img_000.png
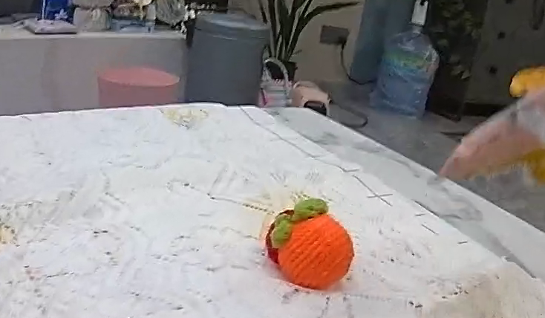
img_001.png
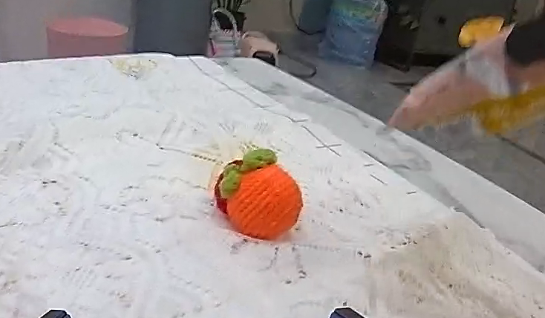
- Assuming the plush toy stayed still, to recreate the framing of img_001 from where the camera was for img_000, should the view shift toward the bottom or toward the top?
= toward the bottom
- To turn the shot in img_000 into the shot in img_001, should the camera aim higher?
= no
